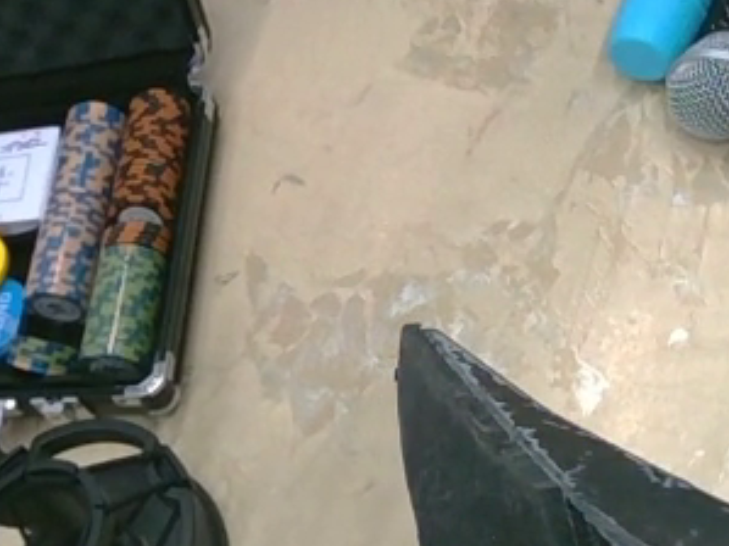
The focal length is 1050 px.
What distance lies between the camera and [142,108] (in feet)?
2.023

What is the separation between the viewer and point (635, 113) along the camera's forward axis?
587 mm

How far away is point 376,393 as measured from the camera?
21.36 inches

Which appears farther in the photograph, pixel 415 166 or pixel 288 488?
pixel 415 166

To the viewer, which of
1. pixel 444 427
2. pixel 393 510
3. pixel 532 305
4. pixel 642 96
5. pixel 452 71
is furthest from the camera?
pixel 452 71

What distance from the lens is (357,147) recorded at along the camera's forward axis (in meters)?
0.621

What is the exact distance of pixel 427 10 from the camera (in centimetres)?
65.9

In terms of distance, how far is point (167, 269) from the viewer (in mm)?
575

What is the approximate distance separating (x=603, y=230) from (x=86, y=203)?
0.285m

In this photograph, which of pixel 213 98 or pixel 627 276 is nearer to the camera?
pixel 627 276

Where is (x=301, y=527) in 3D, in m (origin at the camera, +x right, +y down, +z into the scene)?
(-0.033, 0.122, 0.518)

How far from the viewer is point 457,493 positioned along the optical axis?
11.8 cm

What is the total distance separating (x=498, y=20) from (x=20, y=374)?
0.350 m

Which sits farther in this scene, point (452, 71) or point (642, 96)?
point (452, 71)

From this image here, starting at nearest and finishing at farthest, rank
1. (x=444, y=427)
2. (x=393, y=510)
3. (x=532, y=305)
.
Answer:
(x=444, y=427) → (x=393, y=510) → (x=532, y=305)

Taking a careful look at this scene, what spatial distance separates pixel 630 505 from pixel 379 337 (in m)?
0.469

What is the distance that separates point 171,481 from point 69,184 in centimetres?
19.5

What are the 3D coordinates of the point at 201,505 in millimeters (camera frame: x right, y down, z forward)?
(-82, 114, 523)

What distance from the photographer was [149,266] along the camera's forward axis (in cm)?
56.5

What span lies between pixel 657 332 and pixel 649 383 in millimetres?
26

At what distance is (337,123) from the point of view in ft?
2.081

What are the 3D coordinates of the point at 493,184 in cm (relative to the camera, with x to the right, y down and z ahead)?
(6.8, -5.0, 58.7)
